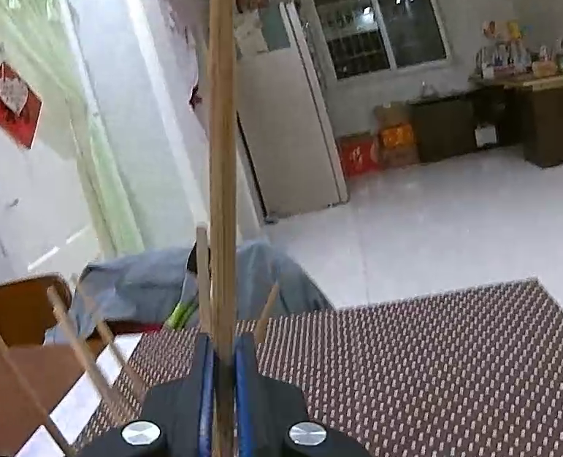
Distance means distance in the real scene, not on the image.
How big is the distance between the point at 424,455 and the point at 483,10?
15.345 ft

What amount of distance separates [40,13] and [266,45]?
1.942 metres

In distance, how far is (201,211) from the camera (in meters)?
2.301

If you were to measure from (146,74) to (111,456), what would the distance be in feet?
7.463

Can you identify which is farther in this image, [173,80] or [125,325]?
[173,80]

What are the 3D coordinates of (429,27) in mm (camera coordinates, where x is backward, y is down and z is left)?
(-4051, -1991, -1529)

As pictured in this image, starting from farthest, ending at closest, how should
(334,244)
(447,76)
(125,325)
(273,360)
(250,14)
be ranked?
1. (447,76)
2. (250,14)
3. (334,244)
4. (125,325)
5. (273,360)

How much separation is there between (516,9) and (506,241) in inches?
115.76

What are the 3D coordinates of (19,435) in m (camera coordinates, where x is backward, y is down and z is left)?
(-0.457, 0.265, 0.323)

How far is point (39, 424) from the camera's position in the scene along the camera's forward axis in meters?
0.479

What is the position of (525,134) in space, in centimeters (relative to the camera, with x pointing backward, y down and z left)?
(-327.7, -75.9, -202.6)

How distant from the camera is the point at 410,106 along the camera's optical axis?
410.4 centimetres

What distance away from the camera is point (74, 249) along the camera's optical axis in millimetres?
1930

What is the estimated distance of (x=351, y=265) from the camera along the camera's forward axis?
8.118ft

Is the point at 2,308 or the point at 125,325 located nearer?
the point at 125,325

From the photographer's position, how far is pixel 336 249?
2.765 metres

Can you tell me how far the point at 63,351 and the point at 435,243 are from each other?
2.157m

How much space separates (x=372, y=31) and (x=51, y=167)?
137.20 inches

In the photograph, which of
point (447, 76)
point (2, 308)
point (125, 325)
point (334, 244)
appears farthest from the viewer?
point (447, 76)

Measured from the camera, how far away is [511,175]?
315.3cm

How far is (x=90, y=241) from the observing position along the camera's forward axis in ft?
6.795

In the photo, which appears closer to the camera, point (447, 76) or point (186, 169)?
point (186, 169)

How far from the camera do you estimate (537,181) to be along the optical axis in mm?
2888
